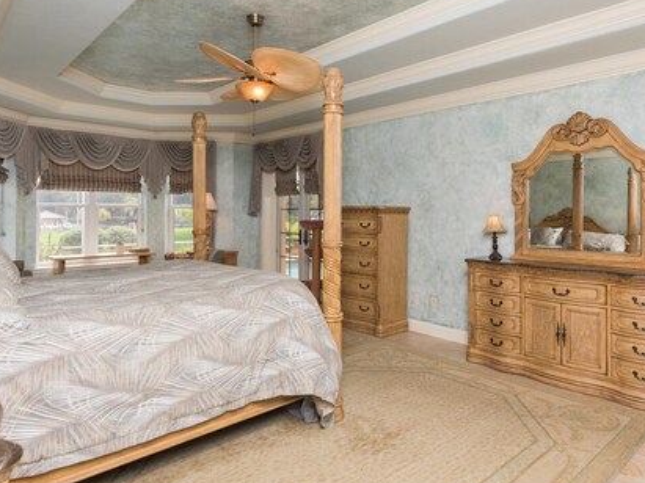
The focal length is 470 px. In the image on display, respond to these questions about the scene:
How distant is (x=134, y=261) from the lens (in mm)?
6458

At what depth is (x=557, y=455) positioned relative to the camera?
2.51 metres

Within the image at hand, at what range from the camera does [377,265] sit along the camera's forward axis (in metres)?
4.84

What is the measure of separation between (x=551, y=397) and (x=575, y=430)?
0.50m

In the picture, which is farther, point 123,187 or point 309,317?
point 123,187

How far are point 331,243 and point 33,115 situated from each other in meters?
4.71

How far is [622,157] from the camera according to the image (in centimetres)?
347

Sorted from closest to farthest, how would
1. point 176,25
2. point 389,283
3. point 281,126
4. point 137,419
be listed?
point 137,419 < point 176,25 < point 389,283 < point 281,126

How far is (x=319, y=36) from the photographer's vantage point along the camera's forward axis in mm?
3791

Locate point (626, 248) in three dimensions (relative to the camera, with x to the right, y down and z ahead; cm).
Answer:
(231, 5, 347)

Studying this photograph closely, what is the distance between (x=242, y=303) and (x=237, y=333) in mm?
174

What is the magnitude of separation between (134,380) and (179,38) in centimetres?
287

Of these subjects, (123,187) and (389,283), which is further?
(123,187)

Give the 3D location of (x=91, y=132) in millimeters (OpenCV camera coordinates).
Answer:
(-3050, -1460, 6310)

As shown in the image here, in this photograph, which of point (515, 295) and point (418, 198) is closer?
point (515, 295)

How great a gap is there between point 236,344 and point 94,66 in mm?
3555

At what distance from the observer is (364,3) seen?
319cm

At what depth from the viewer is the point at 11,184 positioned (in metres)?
5.71

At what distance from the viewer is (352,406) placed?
10.3 ft

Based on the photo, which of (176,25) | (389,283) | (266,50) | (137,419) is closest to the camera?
(137,419)

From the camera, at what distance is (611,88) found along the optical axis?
350 cm

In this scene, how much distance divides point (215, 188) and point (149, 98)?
1.79 meters

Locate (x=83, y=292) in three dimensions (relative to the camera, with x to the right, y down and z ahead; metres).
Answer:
(-1.35, 0.28, 2.77)
